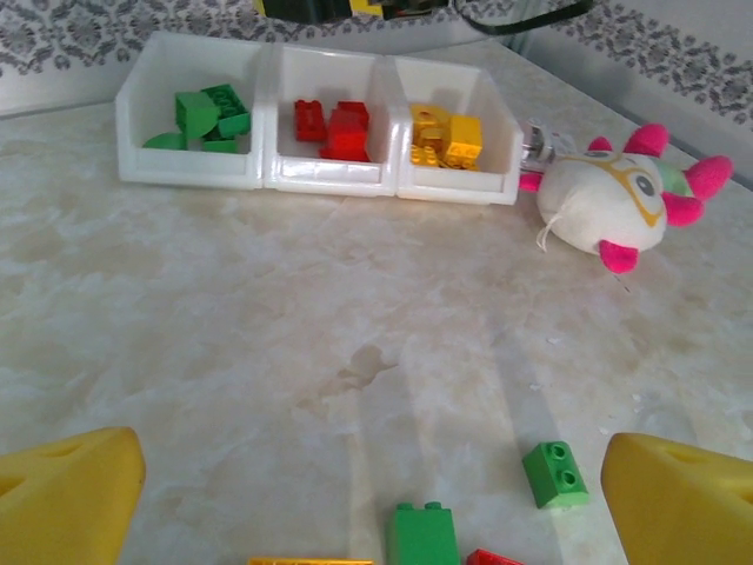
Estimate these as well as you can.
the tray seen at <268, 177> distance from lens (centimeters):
41.0
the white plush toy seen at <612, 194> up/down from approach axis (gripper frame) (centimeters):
down: 3.3
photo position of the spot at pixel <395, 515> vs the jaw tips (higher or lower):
lower
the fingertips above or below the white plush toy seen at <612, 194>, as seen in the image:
below
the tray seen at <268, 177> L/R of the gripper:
left
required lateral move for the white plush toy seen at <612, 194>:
right
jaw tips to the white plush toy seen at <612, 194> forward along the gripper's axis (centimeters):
32.9
